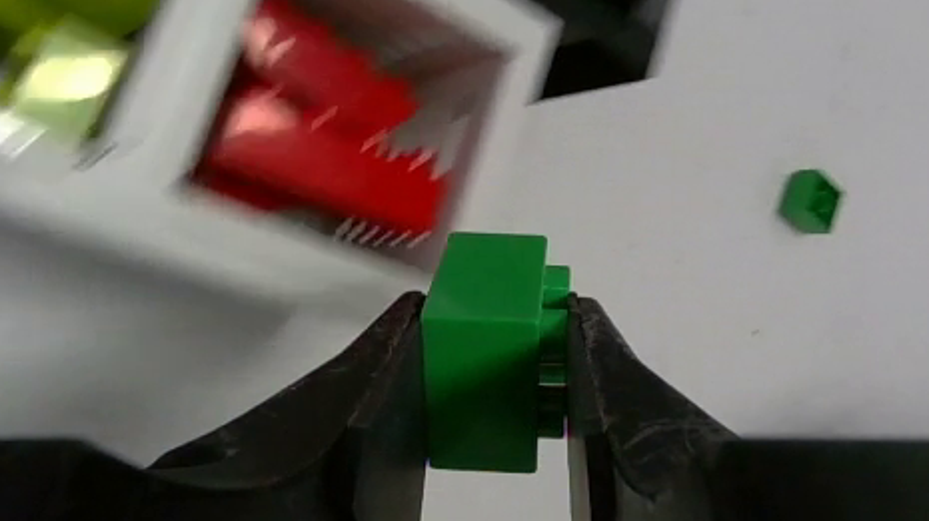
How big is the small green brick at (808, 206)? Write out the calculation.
Actual span ~ 4.0 cm
Endpoints: (802, 229), (818, 172)
Apparent span = sqrt((818 - 802)**2 + (229 - 172)**2) = 59 px
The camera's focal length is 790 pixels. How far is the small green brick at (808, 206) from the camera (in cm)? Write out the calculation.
Depth = focal length * actual span / apparent span = 790 * 4.0 / 59 = 53.6 cm
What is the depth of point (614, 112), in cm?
43.9
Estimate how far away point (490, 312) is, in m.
0.13
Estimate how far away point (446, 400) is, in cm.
13.2
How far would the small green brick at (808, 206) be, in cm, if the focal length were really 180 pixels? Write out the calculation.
Depth = focal length * actual span / apparent span = 180 * 4.0 / 59 = 12.2 cm
